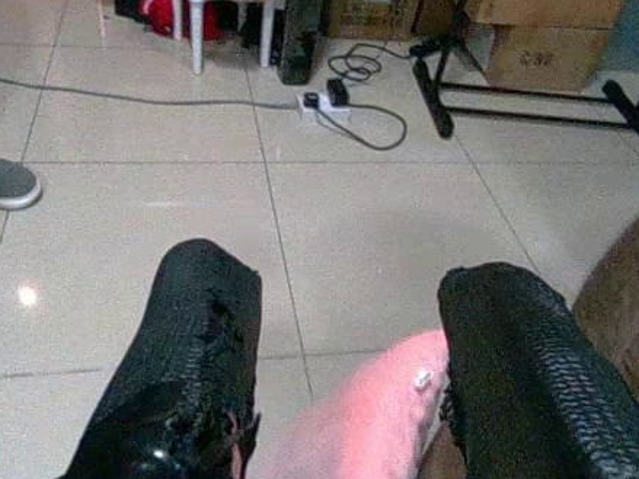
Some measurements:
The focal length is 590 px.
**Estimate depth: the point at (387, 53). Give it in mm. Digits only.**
1842

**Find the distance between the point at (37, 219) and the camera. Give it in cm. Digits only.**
118.8

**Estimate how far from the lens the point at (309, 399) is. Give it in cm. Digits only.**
100.1

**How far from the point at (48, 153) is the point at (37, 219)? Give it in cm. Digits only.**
20.7

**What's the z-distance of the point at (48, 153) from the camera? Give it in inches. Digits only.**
52.0

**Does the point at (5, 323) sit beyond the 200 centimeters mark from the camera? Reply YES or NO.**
NO

